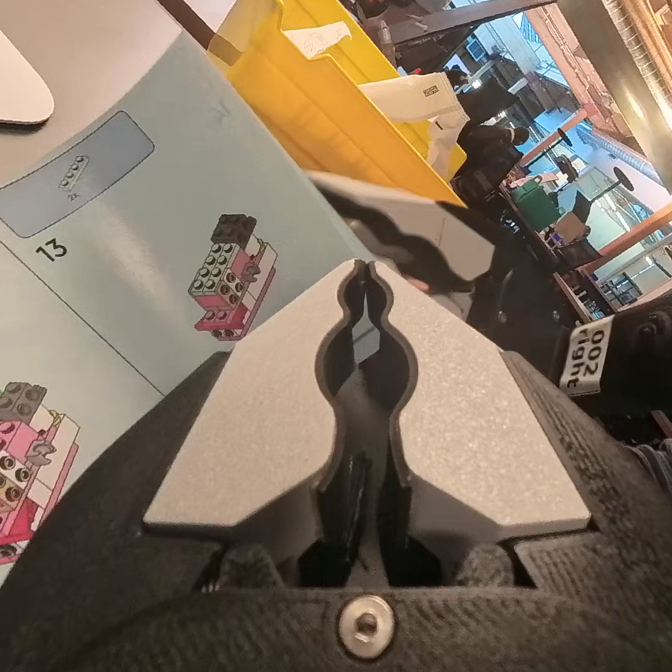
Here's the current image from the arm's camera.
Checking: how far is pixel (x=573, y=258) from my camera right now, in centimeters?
457.7 cm
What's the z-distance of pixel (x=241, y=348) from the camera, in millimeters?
98 mm
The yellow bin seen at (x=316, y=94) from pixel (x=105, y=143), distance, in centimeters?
12.4 cm
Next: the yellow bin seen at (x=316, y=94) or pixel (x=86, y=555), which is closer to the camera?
pixel (x=86, y=555)
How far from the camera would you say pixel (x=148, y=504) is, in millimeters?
71 mm
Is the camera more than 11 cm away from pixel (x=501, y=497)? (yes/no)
no
